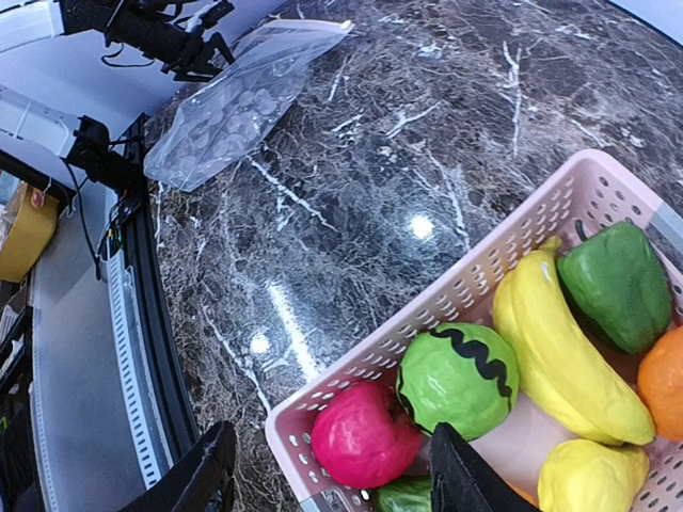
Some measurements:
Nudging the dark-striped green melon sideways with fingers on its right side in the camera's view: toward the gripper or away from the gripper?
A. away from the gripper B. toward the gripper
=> B
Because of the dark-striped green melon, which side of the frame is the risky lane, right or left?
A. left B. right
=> B
